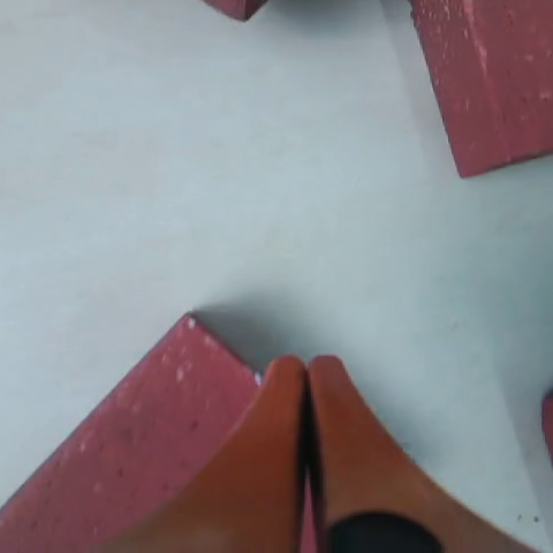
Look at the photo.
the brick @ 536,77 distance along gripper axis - 17.3 centimeters
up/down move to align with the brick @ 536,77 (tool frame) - up 5.4 centimeters
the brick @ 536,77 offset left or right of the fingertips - right 10.7 centimeters
